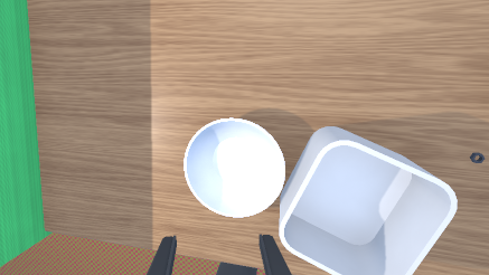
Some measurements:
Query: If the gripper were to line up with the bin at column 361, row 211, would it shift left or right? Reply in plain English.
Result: Looks like right.
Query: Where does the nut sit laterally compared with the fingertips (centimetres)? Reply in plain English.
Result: 27.2 centimeters right.
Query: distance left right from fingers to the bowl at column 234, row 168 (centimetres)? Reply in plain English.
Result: Approximately 2.4 centimeters right.
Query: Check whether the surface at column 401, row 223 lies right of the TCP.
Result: yes
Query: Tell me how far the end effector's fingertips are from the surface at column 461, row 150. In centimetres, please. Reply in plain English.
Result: Looks like 30.6 centimeters.
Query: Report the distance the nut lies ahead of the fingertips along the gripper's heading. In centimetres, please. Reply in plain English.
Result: Around 15.6 centimeters to go.
